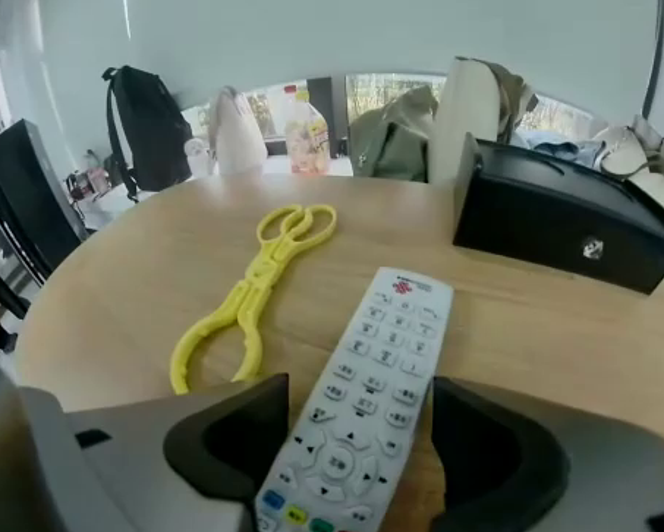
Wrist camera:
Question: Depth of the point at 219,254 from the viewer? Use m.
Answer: 0.222

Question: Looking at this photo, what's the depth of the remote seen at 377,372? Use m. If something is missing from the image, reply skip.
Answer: 0.101

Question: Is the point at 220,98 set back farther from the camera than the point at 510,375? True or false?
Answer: True.

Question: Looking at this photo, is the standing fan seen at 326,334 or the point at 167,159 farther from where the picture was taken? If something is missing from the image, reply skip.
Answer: skip

